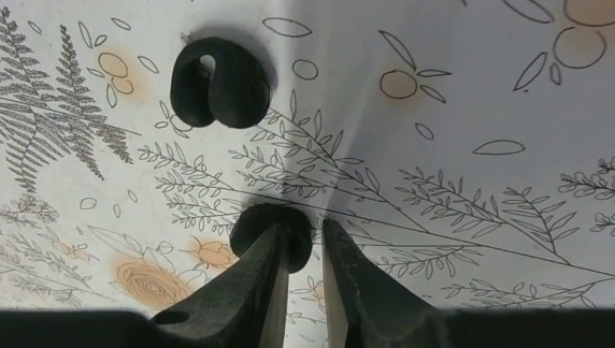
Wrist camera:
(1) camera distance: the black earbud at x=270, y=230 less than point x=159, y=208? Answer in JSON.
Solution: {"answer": true}
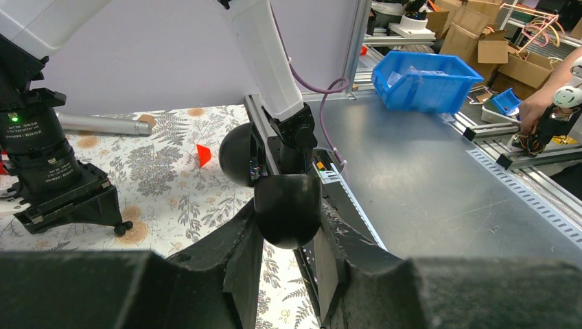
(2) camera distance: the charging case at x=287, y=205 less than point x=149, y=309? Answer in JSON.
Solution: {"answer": false}
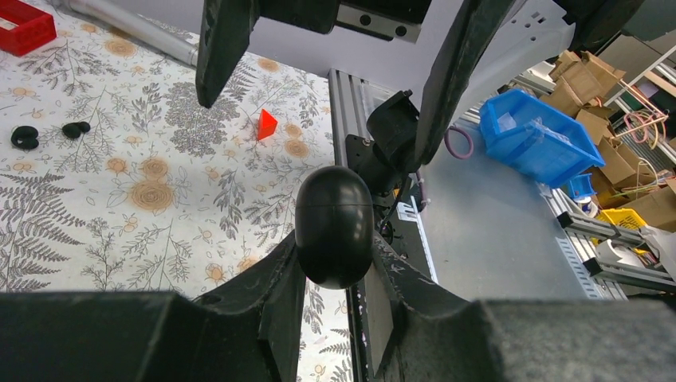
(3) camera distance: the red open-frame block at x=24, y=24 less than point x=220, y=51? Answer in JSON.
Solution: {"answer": false}
